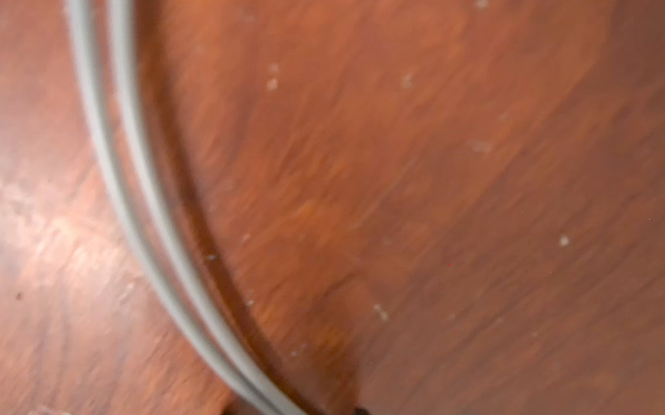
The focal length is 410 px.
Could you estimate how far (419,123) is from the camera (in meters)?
0.075

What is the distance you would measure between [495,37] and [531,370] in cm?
7.3

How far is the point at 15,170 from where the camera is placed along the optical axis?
66mm

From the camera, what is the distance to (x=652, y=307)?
100 millimetres

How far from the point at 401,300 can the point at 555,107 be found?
1.79 inches

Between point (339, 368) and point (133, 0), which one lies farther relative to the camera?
point (339, 368)

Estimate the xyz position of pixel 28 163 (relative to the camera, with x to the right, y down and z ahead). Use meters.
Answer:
(-0.053, -0.007, 0.066)

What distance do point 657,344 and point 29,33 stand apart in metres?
0.144

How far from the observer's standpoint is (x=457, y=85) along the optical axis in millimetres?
74

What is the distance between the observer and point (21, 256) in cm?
7.2

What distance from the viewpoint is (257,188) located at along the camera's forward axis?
0.075m

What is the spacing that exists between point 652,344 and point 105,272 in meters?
0.125

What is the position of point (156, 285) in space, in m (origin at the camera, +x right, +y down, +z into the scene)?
(-0.035, 0.015, 0.078)

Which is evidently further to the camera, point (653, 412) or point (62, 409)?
point (653, 412)

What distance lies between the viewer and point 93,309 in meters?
0.078

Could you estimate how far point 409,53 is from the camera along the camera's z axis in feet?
0.231

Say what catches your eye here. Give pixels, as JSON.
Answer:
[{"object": "thin grey cable", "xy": [157, 200]}]

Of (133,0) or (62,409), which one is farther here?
(62,409)
